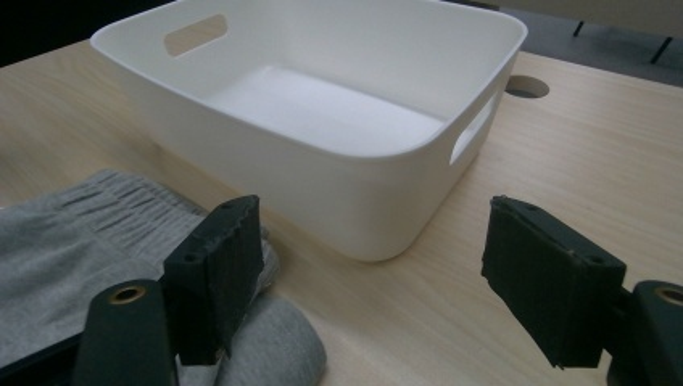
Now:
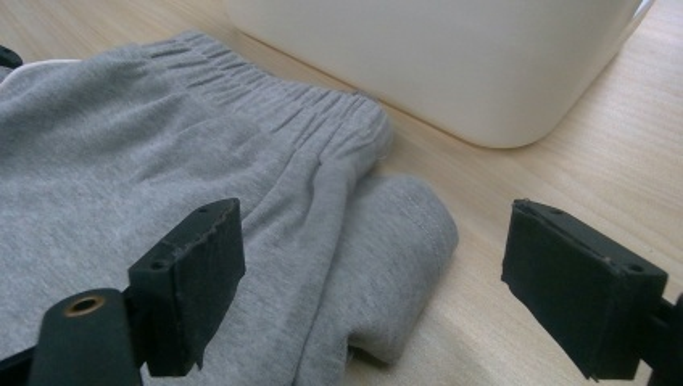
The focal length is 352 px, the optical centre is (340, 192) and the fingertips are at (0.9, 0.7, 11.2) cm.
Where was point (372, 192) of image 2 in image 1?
[254, 321]
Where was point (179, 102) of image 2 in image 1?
[87, 248]
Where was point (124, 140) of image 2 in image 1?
[34, 285]
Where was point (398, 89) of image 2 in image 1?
[287, 213]
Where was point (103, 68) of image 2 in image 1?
[14, 223]
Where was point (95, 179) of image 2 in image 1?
[4, 322]
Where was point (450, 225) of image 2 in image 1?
[317, 347]
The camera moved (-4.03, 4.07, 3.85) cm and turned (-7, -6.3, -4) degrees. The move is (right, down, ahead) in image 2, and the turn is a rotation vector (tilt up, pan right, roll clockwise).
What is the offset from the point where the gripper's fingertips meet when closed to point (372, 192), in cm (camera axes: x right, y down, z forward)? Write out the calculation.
Same point in image 1: (254, 321)
Lens distortion: small
Corrected for the turn = (254, 321) rotated by (7, 6.3, 4) degrees = (290, 267)
Parallax in x = 290 - 372 = -82 px
Pixels from centre = 290 - 340 = -50 px
Depth = (focal length * move right - pixels from centre * move ahead) / parallax = (352 * (-4.03) - (-50) * 3.85) / (-82) = (-1418.56 - (-192.5)) / (-82) = -1226.06 / (-82) = 15.0 cm
Right of the camera = (x - centre x) * depth / focal length = (372 - 340) * 15.0 / 352 = 1.4 cm
Down from the camera = (y - centre y) * depth / focal length = (192 - 192) * 15.0 / 352 = 0.0 cm
From the fingertips = (right, down, depth) - fingertips = (1.4, 0.0, 15.0) - (0.9, 0.7, 11.2) = (0.5, -0.7, 3.8) cm
Would closing now pinch that exact spot? no
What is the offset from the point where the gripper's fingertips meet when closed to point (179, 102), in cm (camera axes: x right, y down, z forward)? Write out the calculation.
Same point in image 1: (87, 248)
Lens distortion: small
Corrected for the turn = (87, 248) rotated by (7, 6.3, 4) degrees = (142, 187)
Parallax in y = 187 - 102 = 85 px
Pixels from centre = 187 - 192 = -5 px
Depth = (focal length * move down - pixels from centre * move ahead) / parallax = (352 * 4.07 - (-5) * 3.85) / 85 = (1432.64 - (-19.25)) / 85 = 1451.89 / 85 = 17.1 cm
Right of the camera ~ -7.9 cm
Down from the camera ~ -4.5 cm
From the fingertips = (right, down, depth) - fingertips = (-7.9, -4.5, 17.1) - (0.9, 0.7, 11.2) = (-8.8, -5.2, 5.9) cm
Would closing now pinch that exact spot? no
